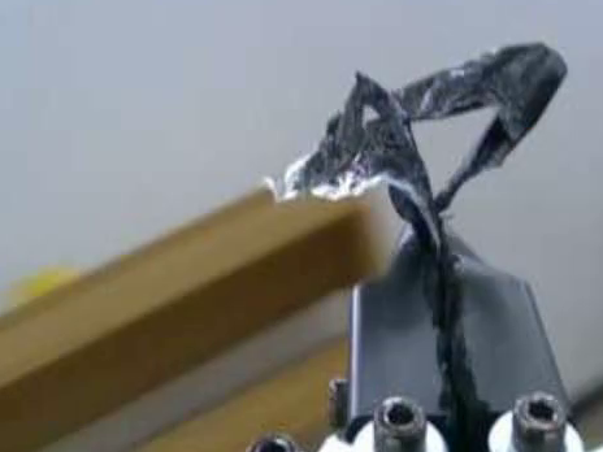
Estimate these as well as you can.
Is the camera more than 2.5 ft away from point (259, 18)? Yes
Camera distance of point (104, 103)? 4.5 ft
What depth would a depth sensor at the camera report for point (141, 148)? 4.5 ft
Please verify whether the lens is less than 10 ft from point (233, 46). Yes
